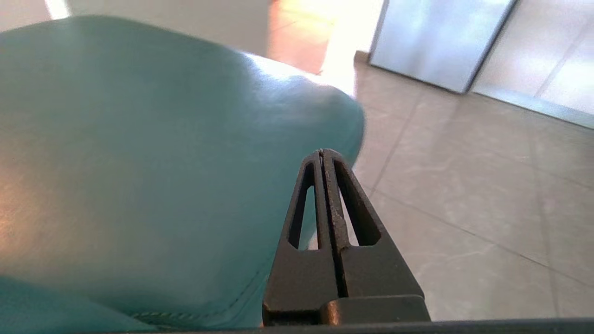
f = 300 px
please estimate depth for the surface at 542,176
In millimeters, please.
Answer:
Approximately 1338 mm
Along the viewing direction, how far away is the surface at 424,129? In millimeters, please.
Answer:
Approximately 1507 mm
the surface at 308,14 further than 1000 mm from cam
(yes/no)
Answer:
Yes
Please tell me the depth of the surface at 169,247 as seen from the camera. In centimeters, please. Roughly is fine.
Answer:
Approximately 16 cm
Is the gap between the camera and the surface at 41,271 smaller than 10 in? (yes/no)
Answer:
Yes
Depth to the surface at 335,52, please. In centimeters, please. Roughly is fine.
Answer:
Approximately 210 cm
